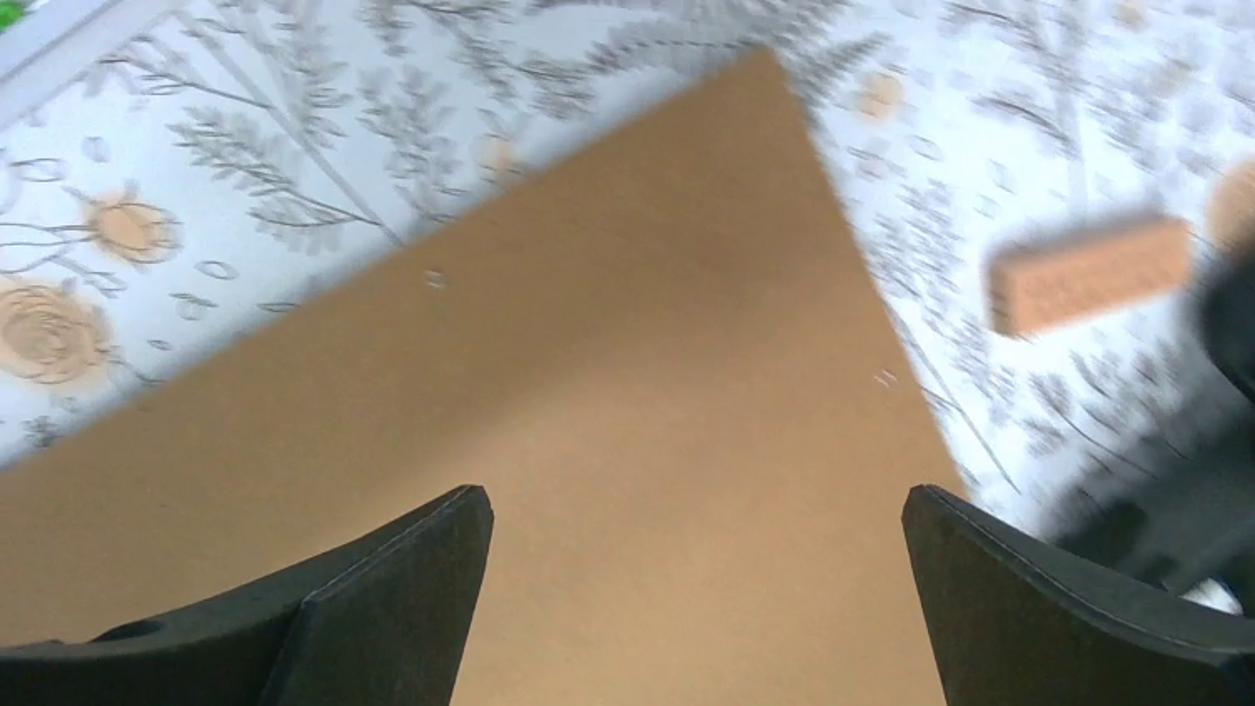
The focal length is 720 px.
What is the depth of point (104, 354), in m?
0.198
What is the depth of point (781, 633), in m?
0.273
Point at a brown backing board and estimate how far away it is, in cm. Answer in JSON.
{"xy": [641, 371], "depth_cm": 23.4}
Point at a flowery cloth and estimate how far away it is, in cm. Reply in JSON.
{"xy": [277, 132], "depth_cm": 19.5}
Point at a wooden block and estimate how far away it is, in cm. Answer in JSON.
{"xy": [1058, 286], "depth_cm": 24.9}
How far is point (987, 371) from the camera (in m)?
0.268
